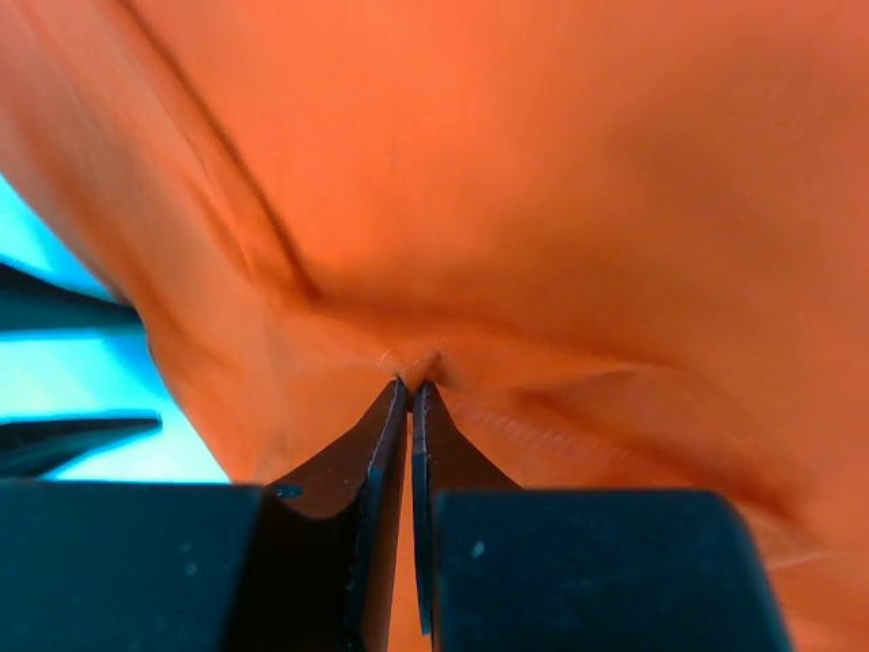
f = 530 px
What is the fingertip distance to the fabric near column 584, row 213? Looks like 3 in.
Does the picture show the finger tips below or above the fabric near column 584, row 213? In the picture, the finger tips are below the fabric near column 584, row 213.
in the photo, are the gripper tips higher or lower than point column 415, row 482 In the photo, the gripper tips appear higher than point column 415, row 482.
